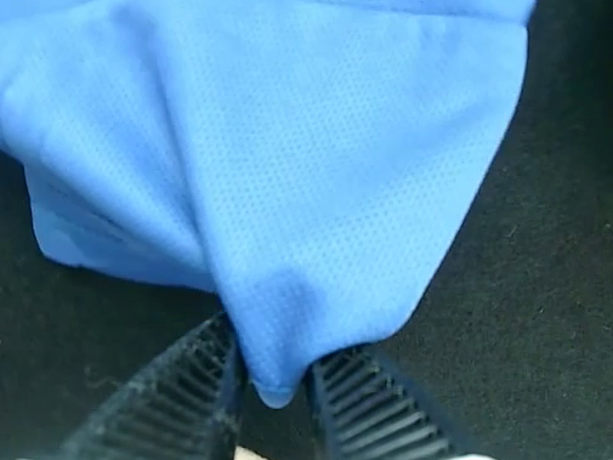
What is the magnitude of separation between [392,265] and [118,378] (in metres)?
0.135

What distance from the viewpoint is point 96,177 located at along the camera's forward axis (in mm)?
120

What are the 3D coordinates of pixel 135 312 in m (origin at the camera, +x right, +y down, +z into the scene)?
(-0.062, 0.030, 0.199)

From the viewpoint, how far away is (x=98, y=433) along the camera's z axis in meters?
0.086

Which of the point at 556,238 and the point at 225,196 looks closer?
the point at 225,196

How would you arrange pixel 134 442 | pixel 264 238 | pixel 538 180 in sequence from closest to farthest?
pixel 134 442
pixel 264 238
pixel 538 180

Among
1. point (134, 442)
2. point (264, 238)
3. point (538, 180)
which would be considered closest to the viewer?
point (134, 442)

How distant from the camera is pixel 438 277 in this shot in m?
0.195

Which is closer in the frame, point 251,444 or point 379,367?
point 379,367

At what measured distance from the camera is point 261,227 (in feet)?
0.373

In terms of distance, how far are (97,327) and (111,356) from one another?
1.2 centimetres

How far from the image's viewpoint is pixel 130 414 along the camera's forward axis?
0.297ft

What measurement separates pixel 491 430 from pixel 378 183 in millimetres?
138

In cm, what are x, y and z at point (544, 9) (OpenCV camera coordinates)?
(7.4, -6.9, 17.2)

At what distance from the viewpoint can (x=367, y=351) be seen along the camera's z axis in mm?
110

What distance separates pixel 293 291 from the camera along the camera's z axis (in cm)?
11.1

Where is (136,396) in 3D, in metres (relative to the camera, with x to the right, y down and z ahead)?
(-0.029, 0.028, 0.094)

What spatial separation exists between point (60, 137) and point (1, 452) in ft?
0.504

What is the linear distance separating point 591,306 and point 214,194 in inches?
5.96

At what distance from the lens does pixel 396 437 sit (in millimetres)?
89

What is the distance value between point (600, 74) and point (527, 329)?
0.295 feet

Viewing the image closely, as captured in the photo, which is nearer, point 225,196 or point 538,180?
point 225,196

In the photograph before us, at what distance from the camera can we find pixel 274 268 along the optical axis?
0.111 meters
